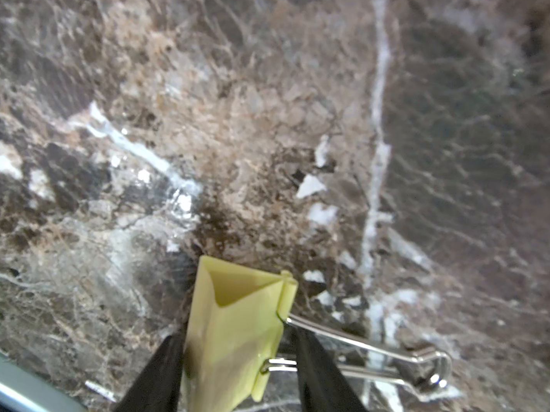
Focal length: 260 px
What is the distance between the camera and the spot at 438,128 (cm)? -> 8.3 centimetres
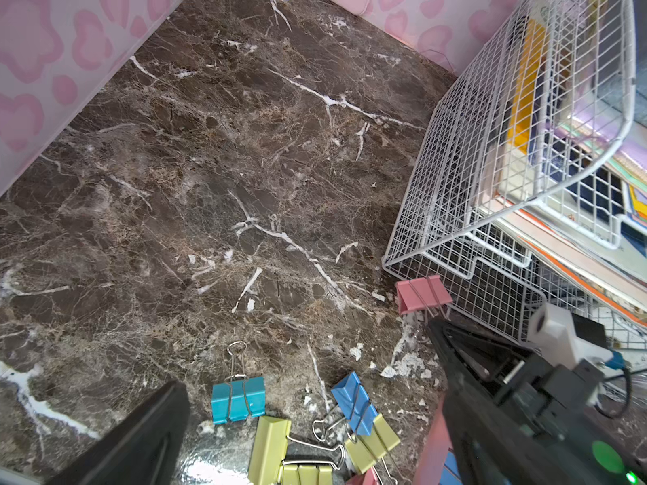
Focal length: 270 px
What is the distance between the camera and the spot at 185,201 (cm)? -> 31.7 centimetres
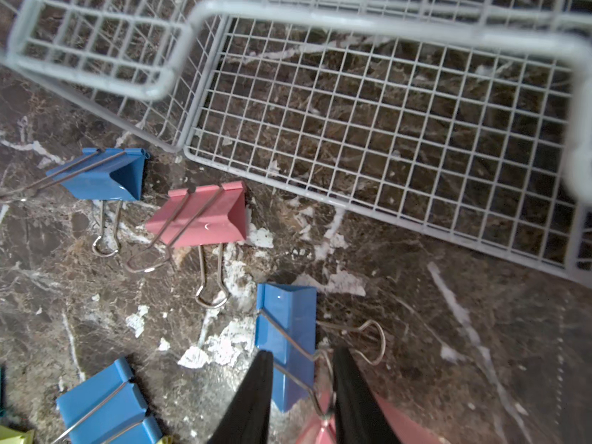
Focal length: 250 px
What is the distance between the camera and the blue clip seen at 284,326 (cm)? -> 12.1 centimetres
